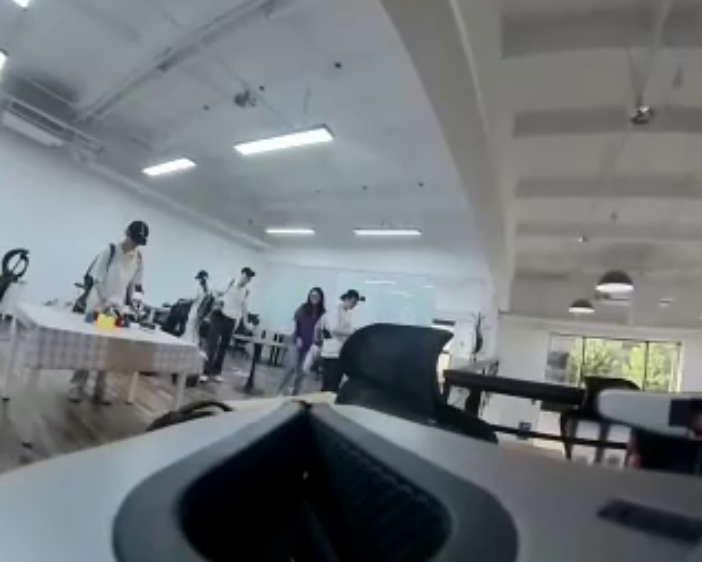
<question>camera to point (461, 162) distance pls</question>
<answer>74.8 in.</answer>
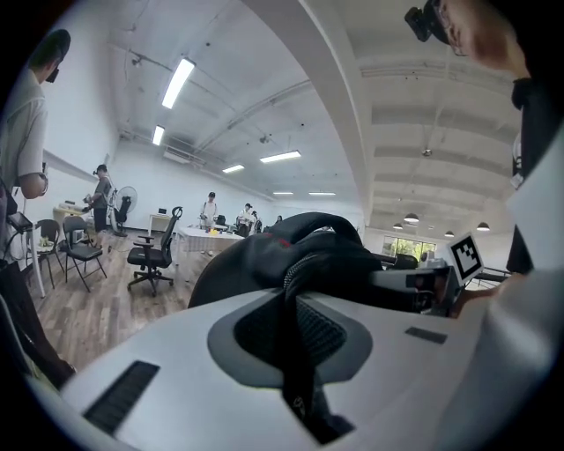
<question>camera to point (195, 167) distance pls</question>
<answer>177.4 in.</answer>
